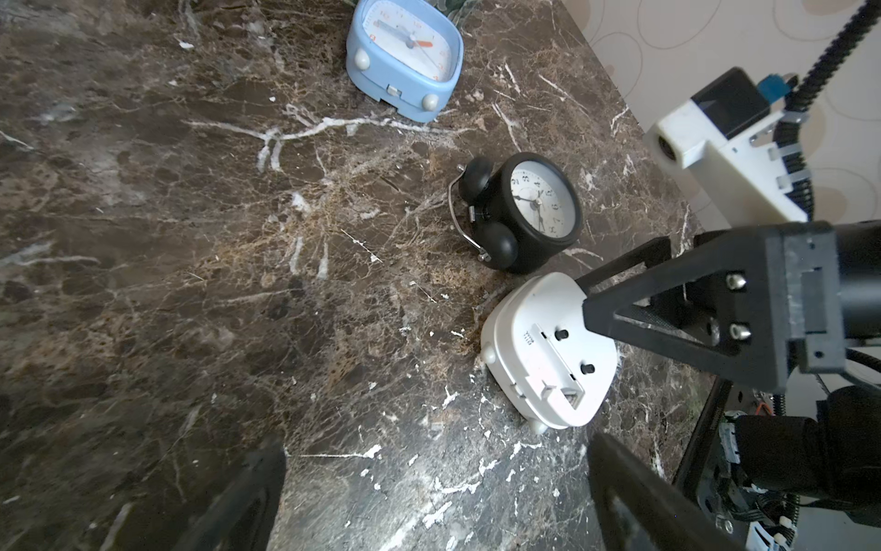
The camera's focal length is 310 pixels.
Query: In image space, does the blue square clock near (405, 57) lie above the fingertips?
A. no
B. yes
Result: B
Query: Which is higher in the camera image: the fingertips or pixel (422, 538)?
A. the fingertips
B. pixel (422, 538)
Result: A
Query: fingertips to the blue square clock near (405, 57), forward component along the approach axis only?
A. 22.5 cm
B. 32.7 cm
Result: A
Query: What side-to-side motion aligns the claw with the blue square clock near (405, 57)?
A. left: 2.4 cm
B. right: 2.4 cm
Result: A
